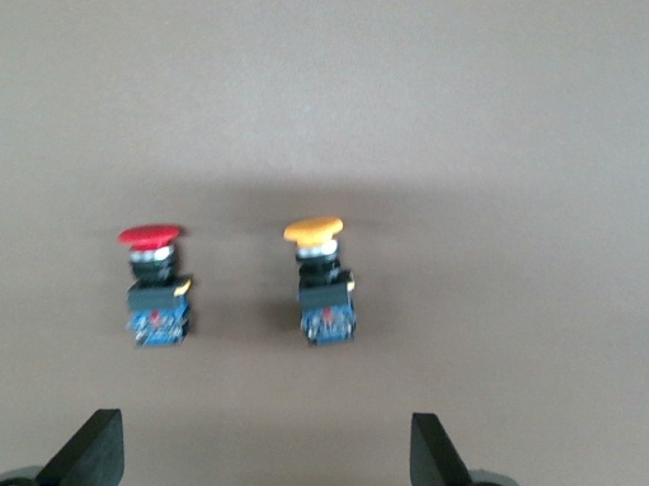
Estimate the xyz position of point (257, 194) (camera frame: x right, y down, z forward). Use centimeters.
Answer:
(-4.6, -3.3, 33.4)

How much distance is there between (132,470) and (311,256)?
223 millimetres

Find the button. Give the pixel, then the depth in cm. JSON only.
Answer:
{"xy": [155, 286], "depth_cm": 32.5}

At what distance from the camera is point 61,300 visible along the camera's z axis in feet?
1.13

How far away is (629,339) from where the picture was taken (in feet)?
1.19

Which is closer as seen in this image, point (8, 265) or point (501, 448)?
point (8, 265)

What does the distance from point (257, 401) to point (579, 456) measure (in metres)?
0.25

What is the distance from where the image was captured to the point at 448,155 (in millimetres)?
333

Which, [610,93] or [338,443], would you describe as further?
[338,443]

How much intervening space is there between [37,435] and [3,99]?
24.7 cm

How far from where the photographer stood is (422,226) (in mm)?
341

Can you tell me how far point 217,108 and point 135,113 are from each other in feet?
0.18

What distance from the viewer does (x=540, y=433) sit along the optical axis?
1.224 feet

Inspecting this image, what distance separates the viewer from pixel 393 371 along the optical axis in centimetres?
36.0

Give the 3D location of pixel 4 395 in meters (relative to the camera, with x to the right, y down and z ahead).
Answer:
(-0.240, 0.114, 0.355)

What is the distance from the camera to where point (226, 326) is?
1.151 feet

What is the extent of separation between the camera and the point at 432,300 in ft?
1.15
